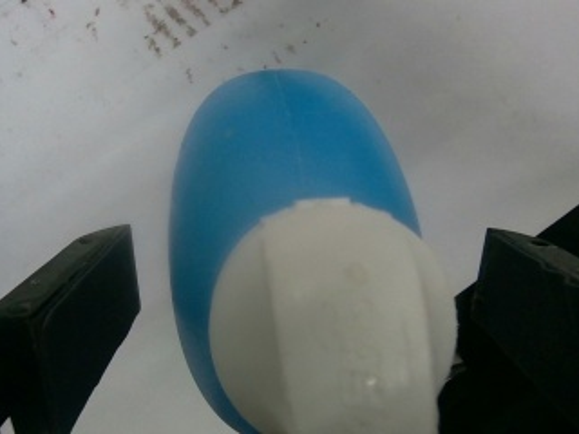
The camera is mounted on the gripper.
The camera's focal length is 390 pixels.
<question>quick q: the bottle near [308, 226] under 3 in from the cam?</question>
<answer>yes</answer>
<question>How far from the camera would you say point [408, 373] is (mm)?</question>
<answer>I'd estimate 42 mm.</answer>
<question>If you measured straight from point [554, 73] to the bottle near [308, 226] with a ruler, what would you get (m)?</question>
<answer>My estimate is 0.286 m.</answer>
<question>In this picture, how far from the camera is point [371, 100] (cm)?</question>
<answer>About 24.6 cm from the camera.</answer>
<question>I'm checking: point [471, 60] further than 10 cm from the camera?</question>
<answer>yes</answer>
